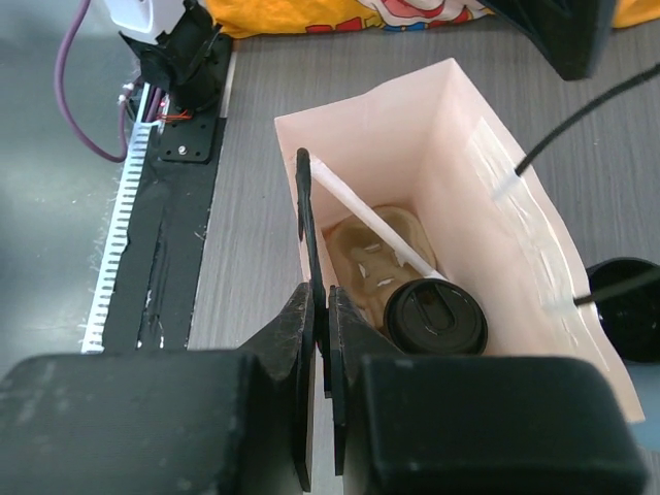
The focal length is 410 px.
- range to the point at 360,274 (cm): 43.9
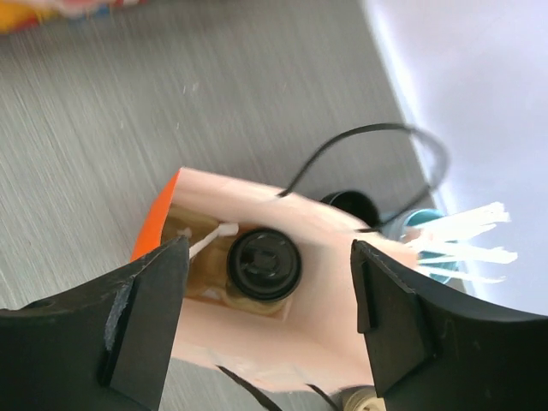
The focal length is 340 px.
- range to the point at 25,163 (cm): 40.4
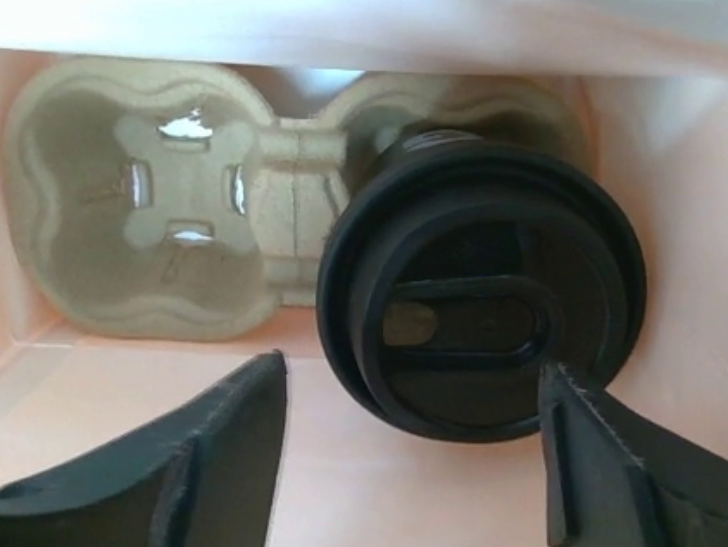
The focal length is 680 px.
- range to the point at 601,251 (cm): 16.3
